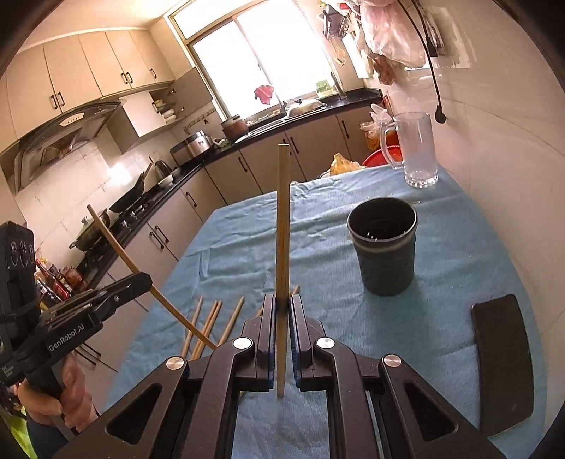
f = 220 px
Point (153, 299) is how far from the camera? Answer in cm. 104.0 cm
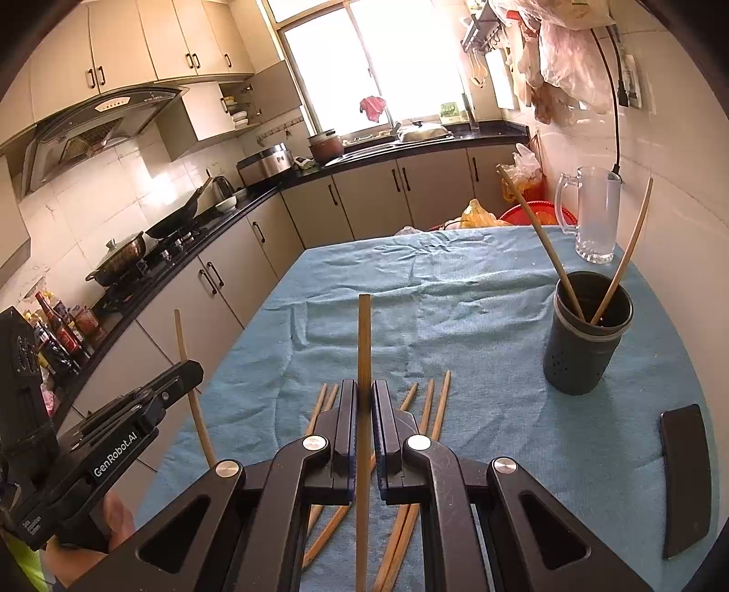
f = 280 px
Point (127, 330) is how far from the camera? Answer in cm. 70.5 cm
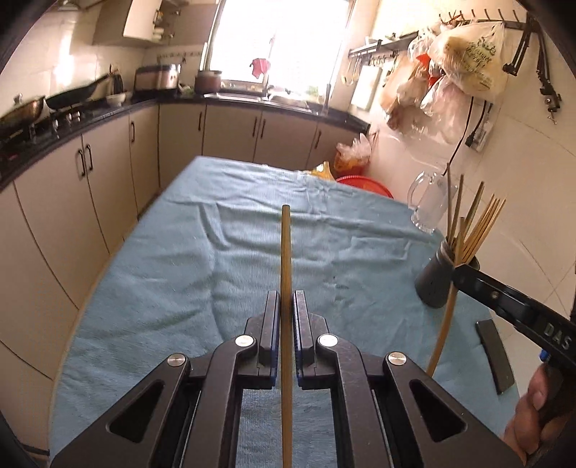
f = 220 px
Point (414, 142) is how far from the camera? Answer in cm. 83.4 cm
